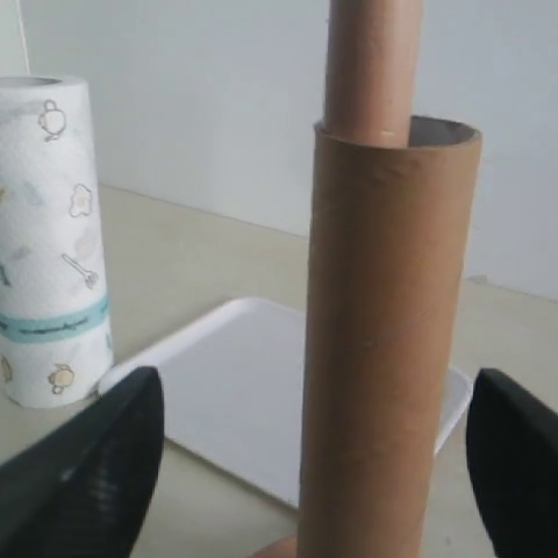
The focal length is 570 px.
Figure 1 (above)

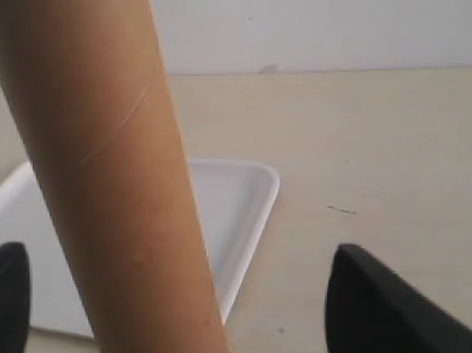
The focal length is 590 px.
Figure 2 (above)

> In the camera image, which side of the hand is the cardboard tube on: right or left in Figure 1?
right
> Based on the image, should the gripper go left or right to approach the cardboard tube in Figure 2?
left
